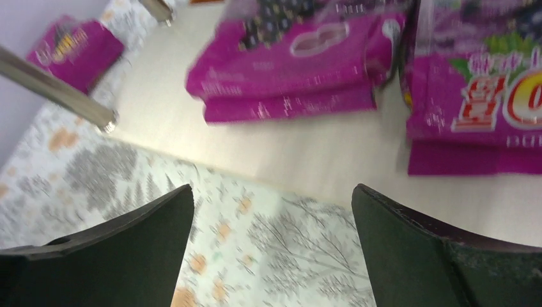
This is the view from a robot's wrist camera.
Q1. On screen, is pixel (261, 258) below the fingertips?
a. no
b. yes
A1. b. yes

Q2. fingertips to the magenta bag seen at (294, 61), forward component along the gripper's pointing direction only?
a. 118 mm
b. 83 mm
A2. b. 83 mm

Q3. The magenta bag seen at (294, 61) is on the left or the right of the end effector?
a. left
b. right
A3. b. right

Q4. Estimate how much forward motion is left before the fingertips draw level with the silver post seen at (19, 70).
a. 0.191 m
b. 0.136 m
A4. b. 0.136 m

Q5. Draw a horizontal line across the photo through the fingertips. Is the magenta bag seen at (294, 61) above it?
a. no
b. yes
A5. b. yes

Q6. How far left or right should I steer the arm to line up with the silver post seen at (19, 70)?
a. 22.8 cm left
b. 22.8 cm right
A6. a. 22.8 cm left

